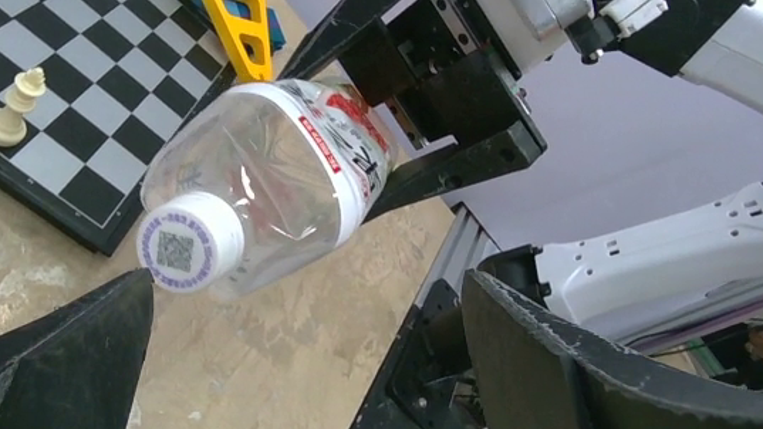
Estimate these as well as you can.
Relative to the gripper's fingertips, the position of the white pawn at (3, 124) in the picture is higher.
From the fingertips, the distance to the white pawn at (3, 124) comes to 28.5 centimetres.
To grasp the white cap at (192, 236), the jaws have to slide left.
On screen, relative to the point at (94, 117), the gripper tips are lower.
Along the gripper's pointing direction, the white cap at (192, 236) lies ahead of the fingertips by 2.2 centimetres.
